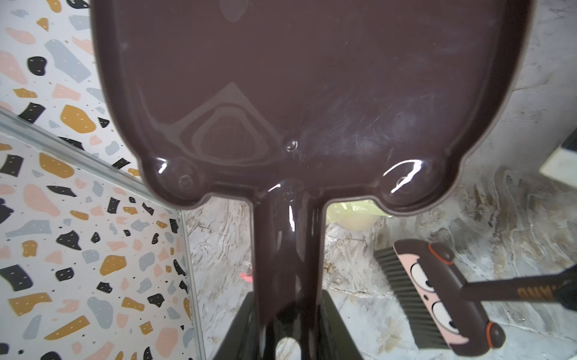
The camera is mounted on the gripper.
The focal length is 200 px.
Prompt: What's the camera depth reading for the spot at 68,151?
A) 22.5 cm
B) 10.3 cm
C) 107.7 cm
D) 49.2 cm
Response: D) 49.2 cm

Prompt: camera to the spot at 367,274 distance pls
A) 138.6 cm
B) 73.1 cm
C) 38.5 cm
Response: C) 38.5 cm

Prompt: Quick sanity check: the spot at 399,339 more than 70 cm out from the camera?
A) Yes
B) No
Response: B) No

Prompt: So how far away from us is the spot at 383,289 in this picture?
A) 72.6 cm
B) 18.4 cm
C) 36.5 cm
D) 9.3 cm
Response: C) 36.5 cm

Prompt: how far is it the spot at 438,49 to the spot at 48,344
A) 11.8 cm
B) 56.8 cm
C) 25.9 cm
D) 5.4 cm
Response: B) 56.8 cm

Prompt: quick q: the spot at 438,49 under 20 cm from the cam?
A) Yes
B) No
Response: A) Yes

